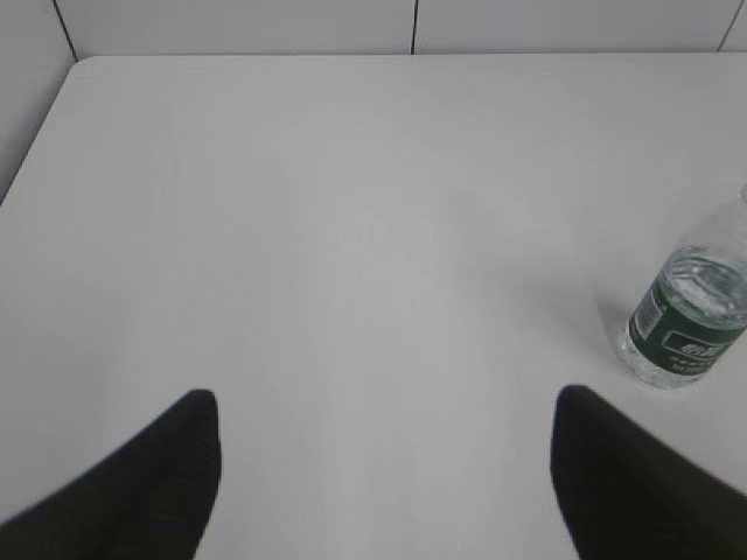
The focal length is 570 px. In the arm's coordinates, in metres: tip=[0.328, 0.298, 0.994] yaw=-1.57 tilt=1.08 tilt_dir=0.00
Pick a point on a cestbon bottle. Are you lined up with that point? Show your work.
Cestbon bottle: at (689, 321)
Where the gripper would land, going straight down: below the image
Error right in the image ≈ 0.190 m
Error up in the image ≈ 0.153 m
Image right, in the arm's axes = (cos(yaw), sin(yaw)) = (cos(-1.57), sin(-1.57)) = (0.001, -1.000)
Image up, in the arm's axes = (-sin(yaw), cos(yaw)) = (1.000, 0.001)
Move = error right * image right + error up * image up = 0.190 * (0.001, -1.000) + 0.153 * (1.000, 0.001) = (0.153, -0.190) m
New position = tip + move = (0.328, 0.298) + (0.153, -0.190) = (0.481, 0.108) m
Distance to move = sqrt(0.153^2 + (-0.190)^2) = 0.244 m
Lined up (within 0.02 m)? 0.244 >= 0.02, so no
